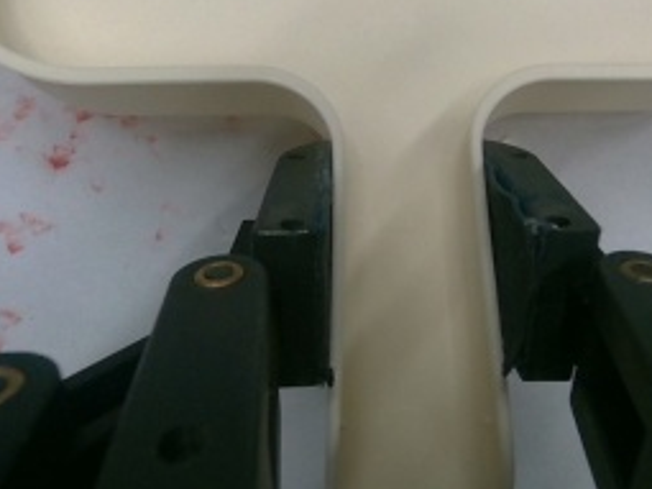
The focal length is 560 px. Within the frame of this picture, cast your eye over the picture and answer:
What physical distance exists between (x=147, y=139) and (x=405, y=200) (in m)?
0.064

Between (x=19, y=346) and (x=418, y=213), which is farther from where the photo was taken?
(x=19, y=346)

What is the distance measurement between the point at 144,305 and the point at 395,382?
61mm

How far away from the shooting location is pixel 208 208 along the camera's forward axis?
0.417ft

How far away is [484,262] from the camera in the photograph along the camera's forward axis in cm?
9.0

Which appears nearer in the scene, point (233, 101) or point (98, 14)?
point (233, 101)

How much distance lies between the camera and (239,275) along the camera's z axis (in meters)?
0.070

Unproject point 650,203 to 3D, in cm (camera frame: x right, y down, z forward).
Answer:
(7.3, -0.9, 11.9)

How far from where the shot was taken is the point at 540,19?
113 millimetres

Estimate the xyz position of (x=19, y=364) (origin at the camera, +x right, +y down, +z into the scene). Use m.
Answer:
(-0.031, 0.012, 0.059)

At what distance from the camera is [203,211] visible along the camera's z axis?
0.418 ft

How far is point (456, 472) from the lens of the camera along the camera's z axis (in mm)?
94

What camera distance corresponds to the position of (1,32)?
11.0 centimetres

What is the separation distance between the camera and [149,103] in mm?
103

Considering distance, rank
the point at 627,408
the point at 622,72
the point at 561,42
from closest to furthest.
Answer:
1. the point at 627,408
2. the point at 622,72
3. the point at 561,42

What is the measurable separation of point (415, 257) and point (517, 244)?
0.026 meters

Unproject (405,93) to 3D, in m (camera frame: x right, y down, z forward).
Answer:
(0.016, -0.031, 0.111)

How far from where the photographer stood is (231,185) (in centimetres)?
12.7

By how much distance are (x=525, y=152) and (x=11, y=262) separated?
0.368ft

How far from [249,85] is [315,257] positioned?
36 mm

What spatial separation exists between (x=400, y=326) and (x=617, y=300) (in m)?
0.042

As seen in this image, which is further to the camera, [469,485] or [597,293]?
[469,485]

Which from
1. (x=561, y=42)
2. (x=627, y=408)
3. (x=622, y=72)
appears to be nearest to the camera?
(x=627, y=408)
